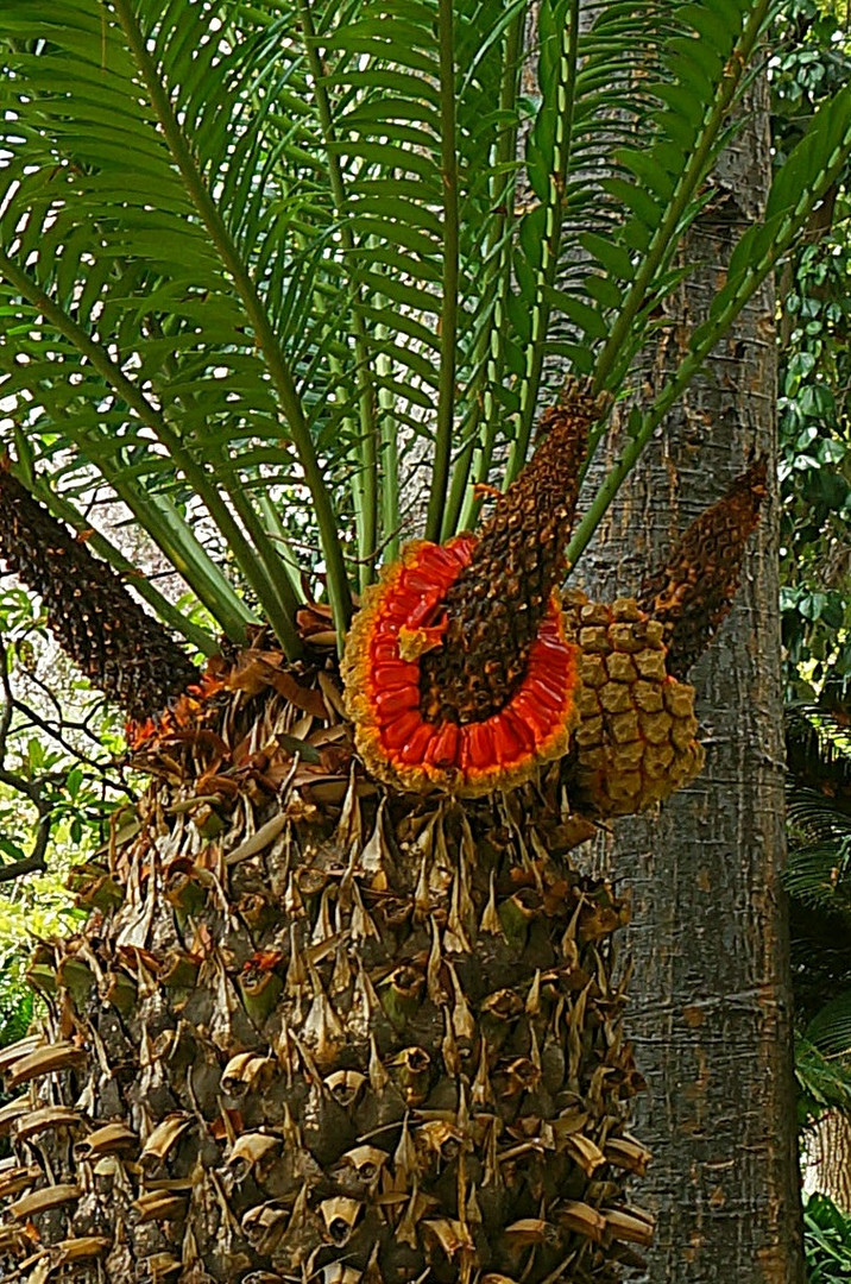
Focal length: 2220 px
Query: Length of the straight line joining the seed cone at (x=474, y=637) and the fibrous brown cone at (x=511, y=573)?
Result: 0.07 m
Query: how far away is the fibrous brown cone at (x=511, y=573) from the camera in this shot
Result: 1.76 m
Query: I want to know how far the point at (x=511, y=976) is from the camera.
Result: 1.88 m
